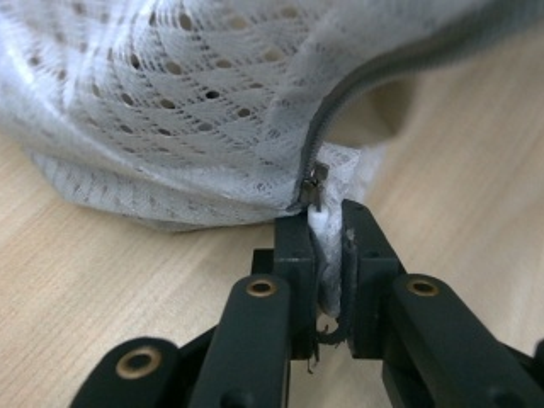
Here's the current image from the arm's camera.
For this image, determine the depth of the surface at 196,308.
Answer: Looks like 10.6 centimeters.
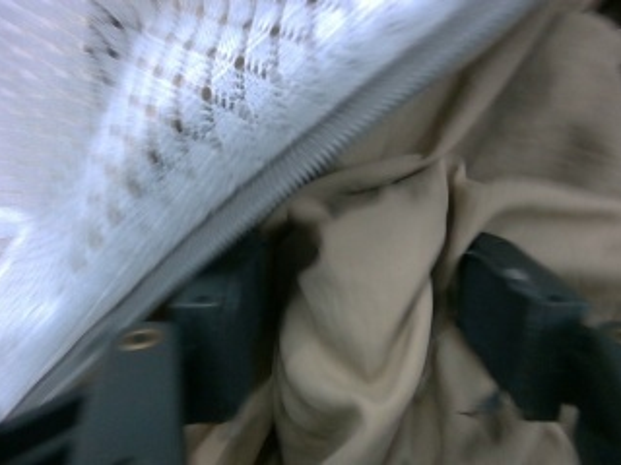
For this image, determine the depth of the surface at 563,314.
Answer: Looks like 6.6 centimeters.
